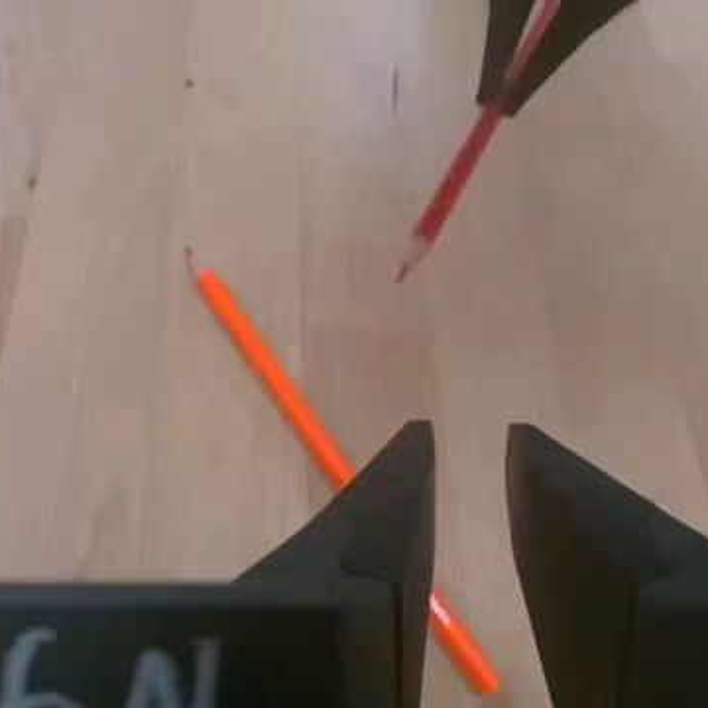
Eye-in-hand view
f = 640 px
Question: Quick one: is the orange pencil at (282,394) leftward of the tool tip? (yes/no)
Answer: yes

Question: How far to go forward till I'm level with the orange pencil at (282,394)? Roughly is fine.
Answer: 10 centimetres or so.

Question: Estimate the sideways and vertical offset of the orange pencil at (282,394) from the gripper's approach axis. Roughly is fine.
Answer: It's 5 centimetres to the left and 3 centimetres down.

